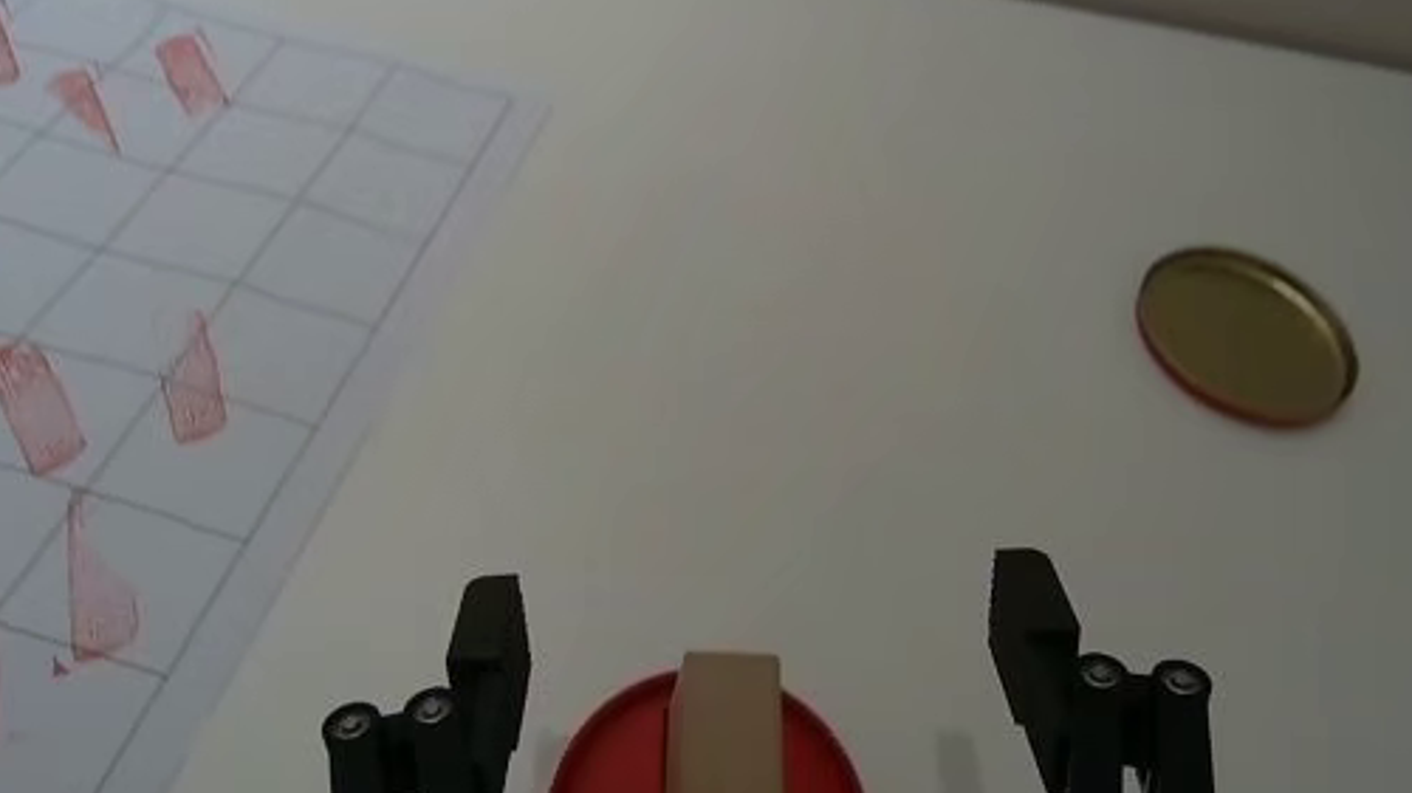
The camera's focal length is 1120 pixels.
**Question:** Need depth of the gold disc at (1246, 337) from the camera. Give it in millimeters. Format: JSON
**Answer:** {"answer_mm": 325}

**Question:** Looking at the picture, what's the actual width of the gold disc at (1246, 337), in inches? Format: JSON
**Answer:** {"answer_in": 2.5}

